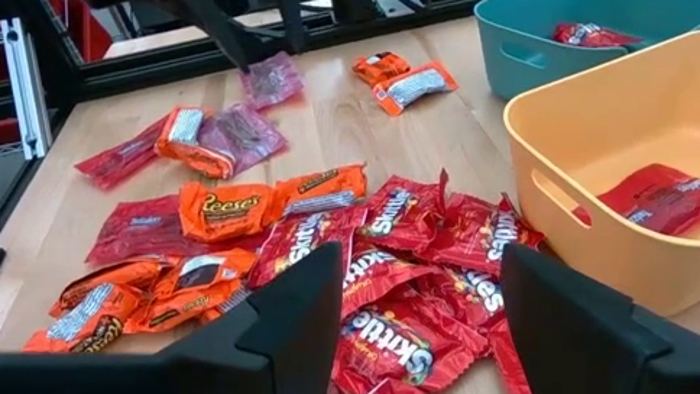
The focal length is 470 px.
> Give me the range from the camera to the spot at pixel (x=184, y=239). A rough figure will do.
About 349 mm from the camera.
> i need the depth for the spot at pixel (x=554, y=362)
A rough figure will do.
That's 80 mm.
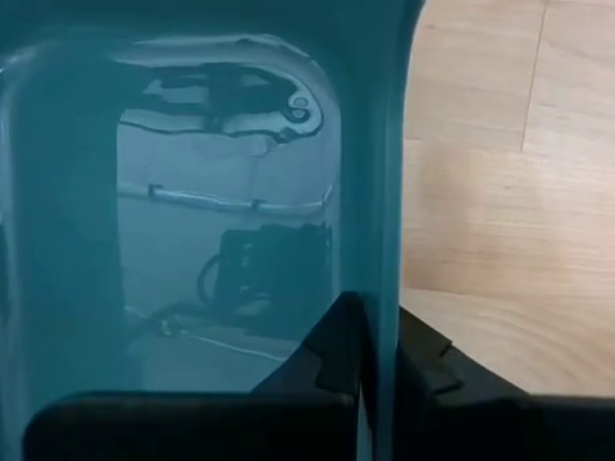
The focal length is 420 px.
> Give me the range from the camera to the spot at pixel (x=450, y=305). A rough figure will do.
About 137 mm from the camera.
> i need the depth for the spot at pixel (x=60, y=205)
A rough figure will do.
That's 139 mm.
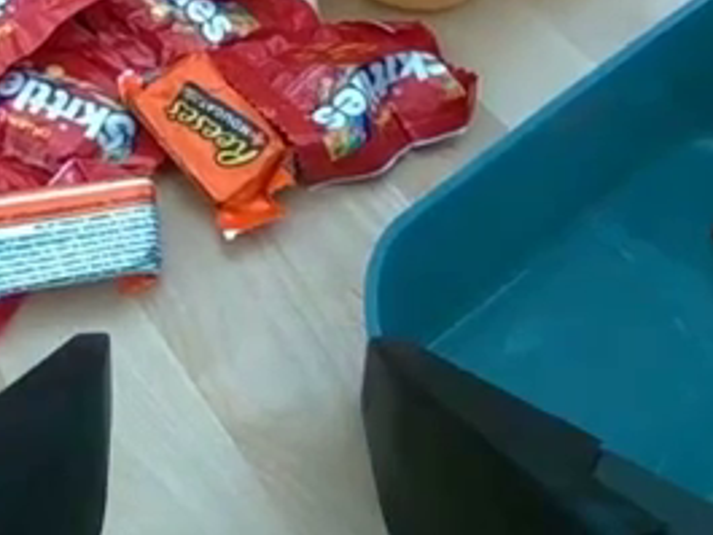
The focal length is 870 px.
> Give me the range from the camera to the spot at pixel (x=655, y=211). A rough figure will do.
About 307 mm from the camera.
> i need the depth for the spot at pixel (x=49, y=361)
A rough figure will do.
That's 91 mm.
